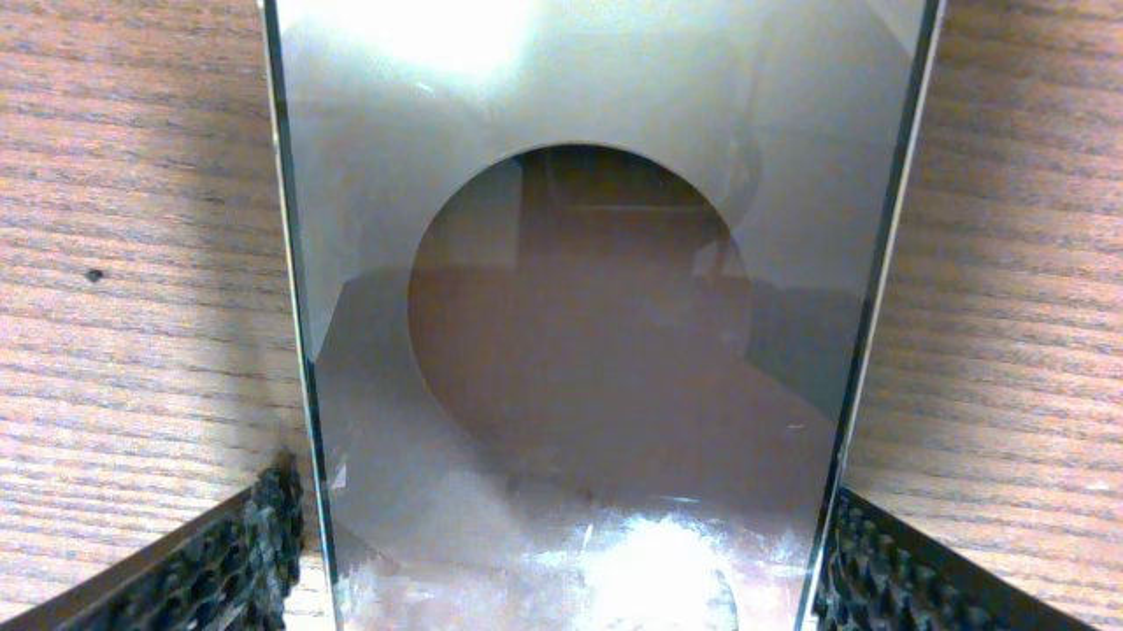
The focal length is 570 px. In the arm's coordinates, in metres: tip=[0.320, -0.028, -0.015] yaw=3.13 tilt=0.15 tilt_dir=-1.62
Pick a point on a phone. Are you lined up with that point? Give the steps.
Phone: at (593, 176)
Going straight down, the gripper lands at: (560, 517)
Error right in the picture ≈ 0.003 m
Error up in the picture ≈ 0.056 m
Picture right, in the arm's axes = (cos(yaw), sin(yaw)) = (cos(3.13), sin(3.13)) = (-1.000, 0.012)
Picture up, in the arm's axes = (-sin(yaw), cos(yaw)) = (-0.012, -1.000)
Move = error right × picture right + error up × picture up = 0.003 × (-1.000, 0.012) + 0.056 × (-0.012, -1.000) = (-0.004, -0.056) m
Goal = tip + move = (0.320, -0.028) + (-0.004, -0.056) = (0.316, -0.084) m
Length of the move = √((-0.004)² + (-0.056)²) = 0.056 m
Lined up (within 0.02 m)? 0.056 ≥ 0.02, so no
